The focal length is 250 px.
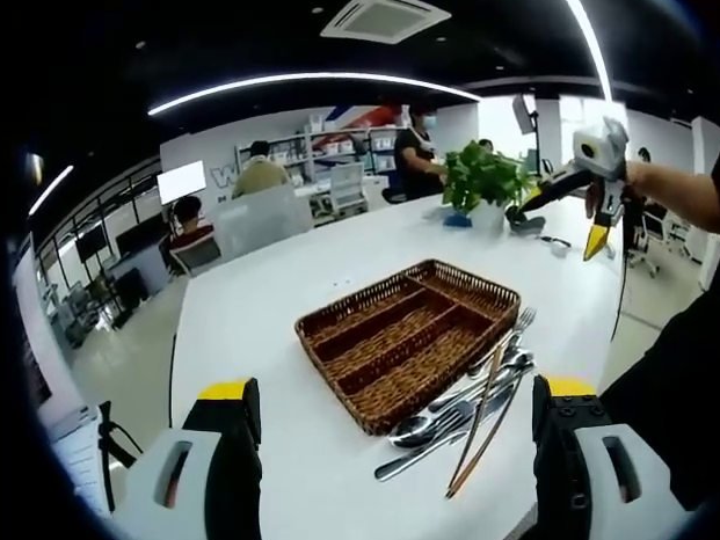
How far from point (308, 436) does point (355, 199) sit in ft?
9.10

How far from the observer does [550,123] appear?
9.844 ft

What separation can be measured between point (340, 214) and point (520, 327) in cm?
258.8

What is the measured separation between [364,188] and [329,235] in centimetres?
202.7

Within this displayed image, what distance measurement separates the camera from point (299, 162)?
163.61 inches

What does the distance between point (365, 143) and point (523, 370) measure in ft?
15.69

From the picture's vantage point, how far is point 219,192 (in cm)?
373.8

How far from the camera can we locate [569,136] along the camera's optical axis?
275.2cm

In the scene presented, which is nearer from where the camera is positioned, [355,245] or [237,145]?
[355,245]

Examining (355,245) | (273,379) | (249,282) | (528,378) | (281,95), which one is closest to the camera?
(528,378)

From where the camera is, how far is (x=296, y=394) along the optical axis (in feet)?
1.11

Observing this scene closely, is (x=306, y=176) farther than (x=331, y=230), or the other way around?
(x=306, y=176)

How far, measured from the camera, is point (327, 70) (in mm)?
2947

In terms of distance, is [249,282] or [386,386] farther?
[249,282]

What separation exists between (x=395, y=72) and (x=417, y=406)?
4.89 m

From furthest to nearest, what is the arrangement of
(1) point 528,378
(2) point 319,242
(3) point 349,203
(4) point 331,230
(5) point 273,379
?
(3) point 349,203 > (4) point 331,230 > (2) point 319,242 > (5) point 273,379 > (1) point 528,378

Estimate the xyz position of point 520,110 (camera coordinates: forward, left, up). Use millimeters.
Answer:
(1400, -1290, 1372)

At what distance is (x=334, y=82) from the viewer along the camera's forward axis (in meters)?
3.56

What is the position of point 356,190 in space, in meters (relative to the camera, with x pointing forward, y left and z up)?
(2.816, 0.053, 0.944)

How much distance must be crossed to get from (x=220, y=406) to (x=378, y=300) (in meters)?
0.45

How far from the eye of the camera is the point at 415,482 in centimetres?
19.3

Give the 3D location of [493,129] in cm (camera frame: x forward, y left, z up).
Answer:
(399.3, -272.2, 304.0)

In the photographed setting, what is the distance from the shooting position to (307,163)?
420.7 cm
